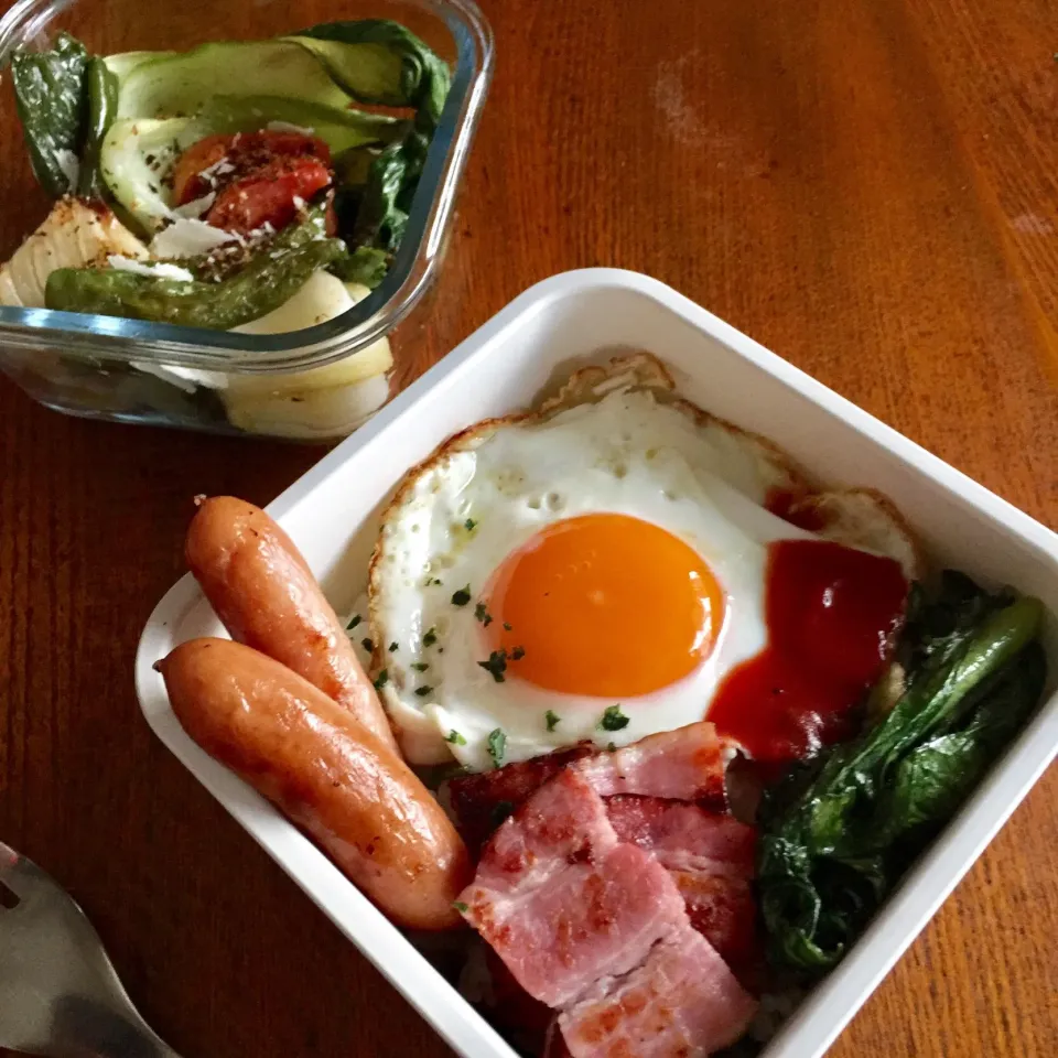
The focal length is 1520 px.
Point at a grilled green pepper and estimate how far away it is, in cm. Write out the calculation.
Position in the image: (196, 293)
Edge pixels: (49, 306), (344, 251)
Size in pixels = √((344 - 49)² + (306 - 251)²) = 300 px
True size ≈ 6.8 cm
Depth = focal length · true size / size in pixels = 1520 · 6.8 / 300 = 34.5 cm
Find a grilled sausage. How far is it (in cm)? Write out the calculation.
Position in the image: (323, 776)
Edge pixels: (180, 646), (460, 917)
Size in pixels = √((460 - 180)² + (917 - 646)²) = 390 px
True size ≈ 7.2 cm
Depth = focal length · true size / size in pixels = 1520 · 7.2 / 390 = 28.1 cm
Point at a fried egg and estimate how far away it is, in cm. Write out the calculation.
Position in the image: (576, 570)
Edge pixels: (382, 693), (775, 451)
Size in pixels = √((775 - 382)² + (693 - 451)²) = 462 px
True size ≈ 10.3 cm
Depth = focal length · true size / size in pixels = 1520 · 10.3 / 462 = 33.9 cm
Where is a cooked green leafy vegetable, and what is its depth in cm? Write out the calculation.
Position in the image: (897, 772)
Edge pixels: (772, 960), (1023, 596)
Size in pixels = √((1023 - 772)² + (960 - 596)²) = 442 px
True size ≈ 8.7 cm
Depth = focal length · true size / size in pixels = 1520 · 8.7 / 442 = 29.9 cm
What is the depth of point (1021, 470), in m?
0.358
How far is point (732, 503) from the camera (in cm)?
35.0
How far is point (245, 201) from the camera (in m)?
0.369
